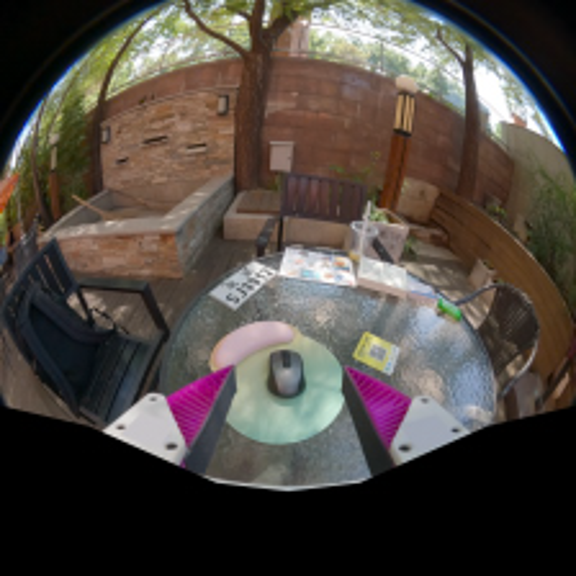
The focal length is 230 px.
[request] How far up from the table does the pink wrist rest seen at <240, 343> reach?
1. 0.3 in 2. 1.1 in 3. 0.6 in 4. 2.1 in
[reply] 2.
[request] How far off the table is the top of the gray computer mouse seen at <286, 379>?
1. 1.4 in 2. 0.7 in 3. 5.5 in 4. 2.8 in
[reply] 1.
